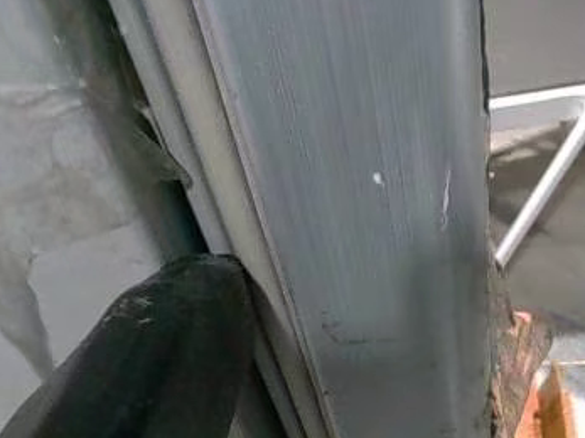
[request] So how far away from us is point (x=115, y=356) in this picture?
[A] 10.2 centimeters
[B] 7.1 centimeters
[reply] B
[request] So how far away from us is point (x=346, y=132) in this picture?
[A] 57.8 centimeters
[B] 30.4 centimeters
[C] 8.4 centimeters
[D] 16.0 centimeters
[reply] C
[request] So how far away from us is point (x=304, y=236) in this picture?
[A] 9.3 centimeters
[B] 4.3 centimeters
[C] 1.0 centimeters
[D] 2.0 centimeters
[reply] A
